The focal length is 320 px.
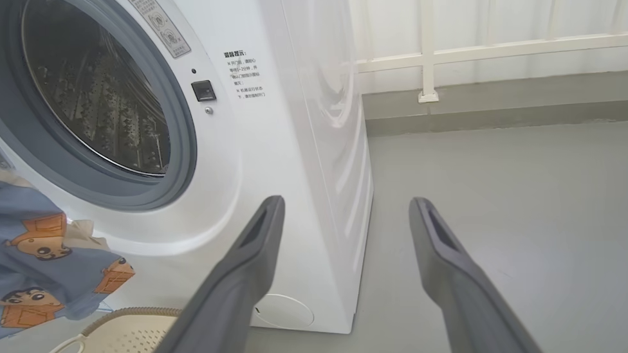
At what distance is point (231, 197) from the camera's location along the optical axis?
416 millimetres

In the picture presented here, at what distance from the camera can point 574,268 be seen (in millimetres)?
555

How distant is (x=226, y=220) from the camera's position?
43.2cm

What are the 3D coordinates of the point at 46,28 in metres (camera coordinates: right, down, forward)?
(-0.422, -0.234, 0.516)

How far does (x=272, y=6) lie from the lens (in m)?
0.29

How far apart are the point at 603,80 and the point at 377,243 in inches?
40.31

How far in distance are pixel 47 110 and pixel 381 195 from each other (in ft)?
2.37

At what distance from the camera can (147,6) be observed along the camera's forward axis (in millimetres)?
311

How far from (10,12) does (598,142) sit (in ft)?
4.23

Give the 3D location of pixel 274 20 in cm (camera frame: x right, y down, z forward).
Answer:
(-3.6, -14.2, 29.2)

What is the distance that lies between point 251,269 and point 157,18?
325 millimetres

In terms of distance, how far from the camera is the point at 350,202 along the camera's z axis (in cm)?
57.1

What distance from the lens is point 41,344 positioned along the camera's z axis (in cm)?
69.3

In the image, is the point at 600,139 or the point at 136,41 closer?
the point at 136,41

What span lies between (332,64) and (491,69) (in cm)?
97.9

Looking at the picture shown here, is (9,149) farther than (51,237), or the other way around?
(9,149)

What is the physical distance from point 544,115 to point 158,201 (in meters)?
1.11

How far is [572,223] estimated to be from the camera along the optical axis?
0.64 metres

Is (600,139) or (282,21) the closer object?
(282,21)

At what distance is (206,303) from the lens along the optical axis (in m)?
0.07

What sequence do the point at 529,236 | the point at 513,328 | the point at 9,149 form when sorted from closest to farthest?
1. the point at 513,328
2. the point at 9,149
3. the point at 529,236

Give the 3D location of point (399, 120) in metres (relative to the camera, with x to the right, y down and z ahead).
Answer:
(0.307, -0.203, 1.127)

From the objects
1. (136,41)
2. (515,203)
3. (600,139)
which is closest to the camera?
(136,41)
